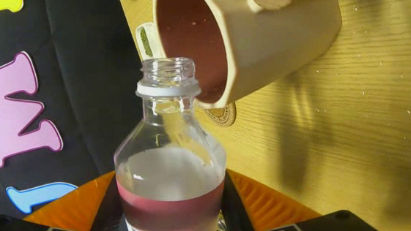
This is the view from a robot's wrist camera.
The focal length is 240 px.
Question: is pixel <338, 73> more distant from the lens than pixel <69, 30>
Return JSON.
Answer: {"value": false}

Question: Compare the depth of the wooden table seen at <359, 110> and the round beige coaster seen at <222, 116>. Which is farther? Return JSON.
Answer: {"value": "round beige coaster"}

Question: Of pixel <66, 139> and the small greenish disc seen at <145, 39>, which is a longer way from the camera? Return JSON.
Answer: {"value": "pixel <66, 139>"}

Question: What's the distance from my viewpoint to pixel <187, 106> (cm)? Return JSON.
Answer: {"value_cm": 11.5}

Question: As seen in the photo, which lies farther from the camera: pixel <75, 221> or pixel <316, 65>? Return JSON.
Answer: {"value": "pixel <316, 65>"}

